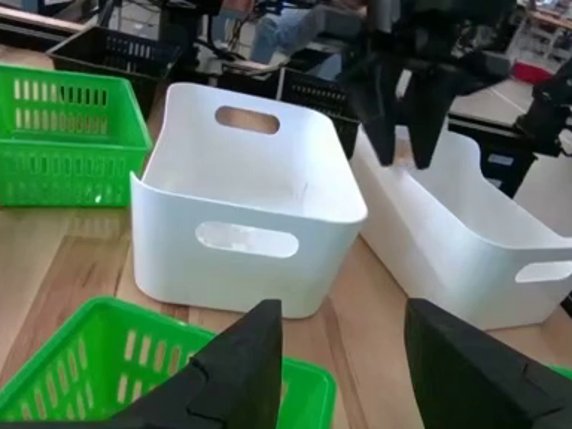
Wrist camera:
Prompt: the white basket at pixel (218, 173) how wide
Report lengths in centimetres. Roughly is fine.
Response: 13 centimeters

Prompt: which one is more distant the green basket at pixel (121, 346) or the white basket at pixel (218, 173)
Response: The white basket

